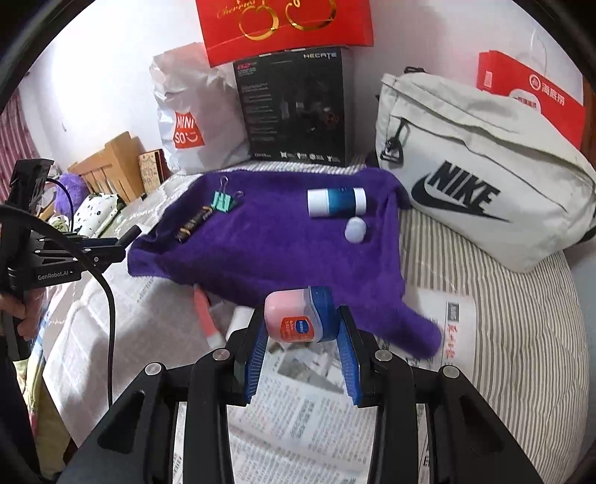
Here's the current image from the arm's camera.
1. Camera-to-spot at pixel (195, 207) range in millimeters? Number only.
357
2. Give me the range from the camera to the spot at pixel (310, 121). Measure in millimeters. Number only.
367
3. is the spot at pixel (346, 251) closer than 200 millimeters to the camera
(yes/no)
No.
4. Compute the depth difference, the spot at pixel (386, 114) minus the spot at pixel (383, 301). Measure in millimeters. Number only.
96
5. depth of the spot at pixel (243, 436)
Measure in millimeters. Number only.
137
6. what is distance of the spot at pixel (126, 265) to the camera
Measure in millimeters. Number only.
295
7. I need the actual distance from the spot at pixel (383, 301) to the spot at pixel (310, 121), not the on-screen one. Measure in millimeters. Number only.
343
